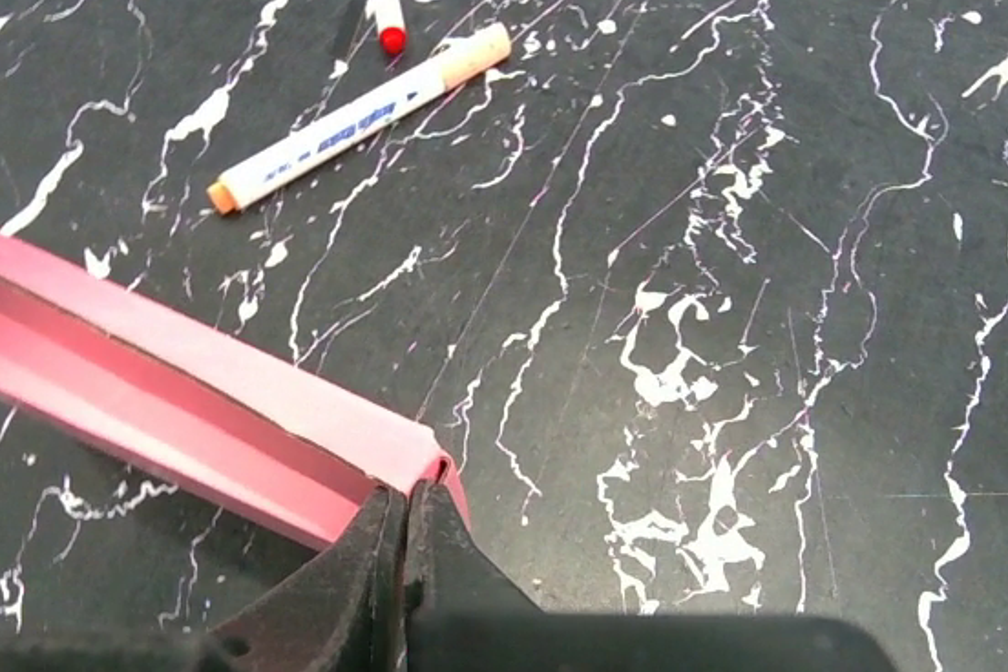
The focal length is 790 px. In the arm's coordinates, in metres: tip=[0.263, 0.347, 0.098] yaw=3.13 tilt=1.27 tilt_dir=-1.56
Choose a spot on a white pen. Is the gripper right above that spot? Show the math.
White pen: at (481, 52)
Spot straight below the gripper: (439, 582)
Offset right in the image ≈ 0.017 m
Offset up in the image ≈ 0.188 m
Image right, in the arm's axes = (cos(yaw), sin(yaw)) = (cos(3.13), sin(3.13)) = (-1.000, 0.012)
Image up, in the arm's axes = (-sin(yaw), cos(yaw)) = (-0.012, -1.000)
Move = offset right * image right + offset up * image up = 0.017 * (-1.000, 0.012) + 0.188 * (-0.012, -1.000) = (-0.019, -0.188) m
Goal = tip + move = (0.263, 0.347) + (-0.019, -0.188) = (0.244, 0.159) m
Distance to move = sqrt((-0.019)^2 + (-0.188)^2) = 0.189 m
Lined up (within 0.02 m)? 0.189 >= 0.02, so no
